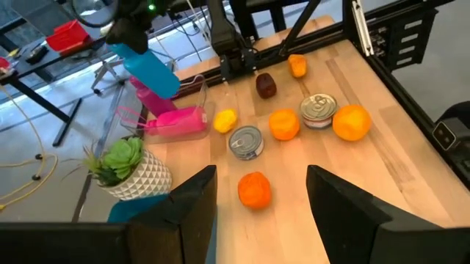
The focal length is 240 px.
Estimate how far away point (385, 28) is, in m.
0.722
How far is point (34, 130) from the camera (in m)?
2.943
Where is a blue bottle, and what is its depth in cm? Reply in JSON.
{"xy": [144, 65], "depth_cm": 53.9}
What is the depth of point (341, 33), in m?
0.755
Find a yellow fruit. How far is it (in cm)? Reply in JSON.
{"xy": [225, 118], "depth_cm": 66.9}
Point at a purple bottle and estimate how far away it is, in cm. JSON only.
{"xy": [158, 105], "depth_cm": 73.2}
